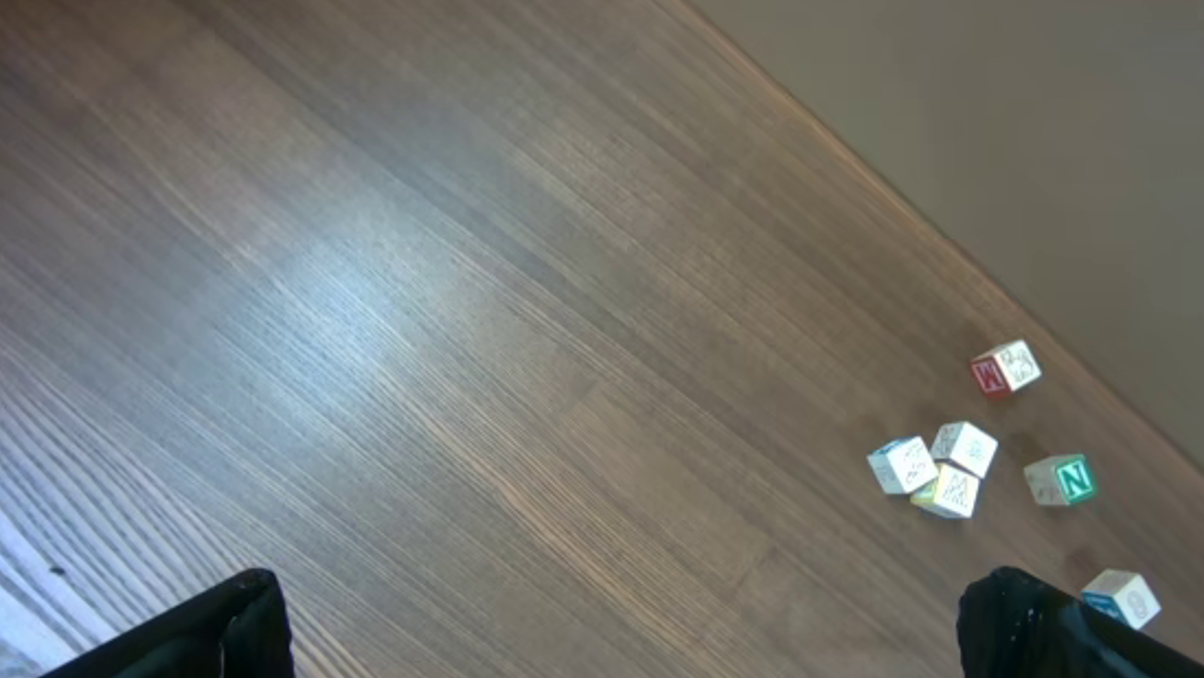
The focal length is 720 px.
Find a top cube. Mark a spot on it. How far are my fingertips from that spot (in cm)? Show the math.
Where the fingertips would meet: at (632, 607), depth ≈ 9.5 cm
Top cube: at (1003, 367), depth ≈ 52.6 cm
Forward = object depth − fingertip depth = 52.6 − 9.5 = 43.1 cm
Right of the fingertips ≈ 27.1 cm
Down from the fingertips ≈ -2.5 cm
Total distance = √(forward² + right² + down²) = √(43.1² + 27.1² + (-2.5)²) = 51.0 cm
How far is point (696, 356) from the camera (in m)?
0.508
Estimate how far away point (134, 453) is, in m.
0.422
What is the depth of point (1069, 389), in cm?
57.0
